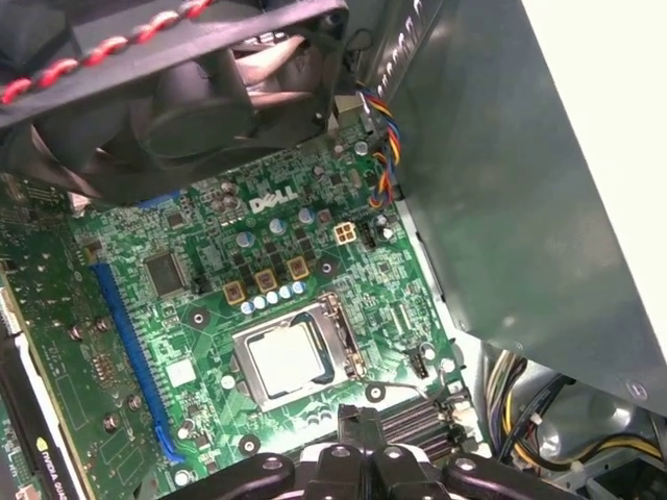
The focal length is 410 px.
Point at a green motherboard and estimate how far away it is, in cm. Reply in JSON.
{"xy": [267, 297], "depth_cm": 22.2}
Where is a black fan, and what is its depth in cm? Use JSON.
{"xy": [174, 120], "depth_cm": 11.8}
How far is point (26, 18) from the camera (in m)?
0.087
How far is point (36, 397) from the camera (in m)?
0.151
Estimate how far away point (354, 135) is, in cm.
23.5
